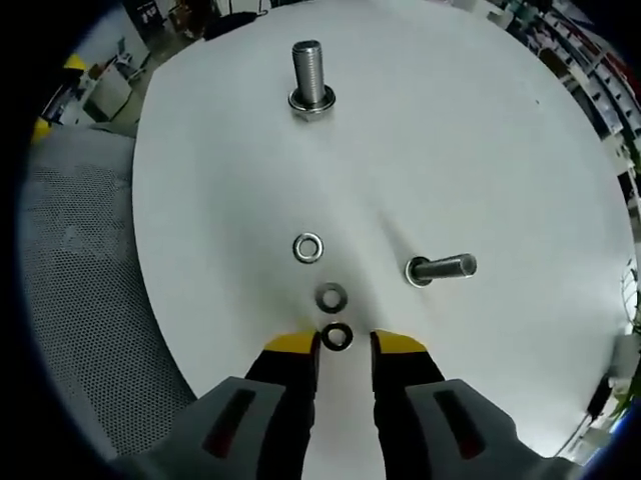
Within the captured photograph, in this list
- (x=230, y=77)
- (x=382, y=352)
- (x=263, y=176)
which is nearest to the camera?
(x=382, y=352)

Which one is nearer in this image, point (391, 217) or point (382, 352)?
point (382, 352)

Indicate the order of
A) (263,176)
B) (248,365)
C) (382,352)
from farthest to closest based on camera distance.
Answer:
(263,176)
(248,365)
(382,352)

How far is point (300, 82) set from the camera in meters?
0.119

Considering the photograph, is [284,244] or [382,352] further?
[284,244]

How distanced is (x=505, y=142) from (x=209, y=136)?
300 mm

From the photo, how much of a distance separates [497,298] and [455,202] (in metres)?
0.084

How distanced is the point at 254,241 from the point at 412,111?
172mm

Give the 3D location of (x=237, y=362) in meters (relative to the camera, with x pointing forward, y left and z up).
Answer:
(0.119, 0.068, -0.087)

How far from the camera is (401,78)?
16.7 centimetres

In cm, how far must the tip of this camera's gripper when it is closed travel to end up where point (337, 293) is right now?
2.4

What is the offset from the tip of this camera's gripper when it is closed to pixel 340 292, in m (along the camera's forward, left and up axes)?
(0.001, 0.008, 0.023)

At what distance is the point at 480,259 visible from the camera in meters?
0.132

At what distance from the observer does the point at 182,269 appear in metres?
0.131

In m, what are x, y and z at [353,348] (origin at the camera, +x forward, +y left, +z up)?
(0.122, -0.011, -0.069)

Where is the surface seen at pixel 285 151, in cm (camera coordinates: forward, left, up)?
(14.8, 3.7, 6.7)

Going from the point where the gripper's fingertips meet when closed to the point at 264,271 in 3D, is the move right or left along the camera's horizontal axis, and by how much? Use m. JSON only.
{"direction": "left", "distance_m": 0.057}

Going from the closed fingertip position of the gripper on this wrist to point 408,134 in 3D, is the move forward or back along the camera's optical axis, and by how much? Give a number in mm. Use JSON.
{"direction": "forward", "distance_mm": 24}

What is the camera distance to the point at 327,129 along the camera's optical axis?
15.2 cm

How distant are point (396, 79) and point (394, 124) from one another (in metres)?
0.073

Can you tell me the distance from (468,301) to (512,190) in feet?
0.383

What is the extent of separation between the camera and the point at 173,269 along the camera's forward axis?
5.17 inches

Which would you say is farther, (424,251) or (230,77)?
(230,77)

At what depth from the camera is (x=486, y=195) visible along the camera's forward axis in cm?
14.2

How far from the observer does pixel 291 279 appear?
13.0 centimetres

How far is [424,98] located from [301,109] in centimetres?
12.2

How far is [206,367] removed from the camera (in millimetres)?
117
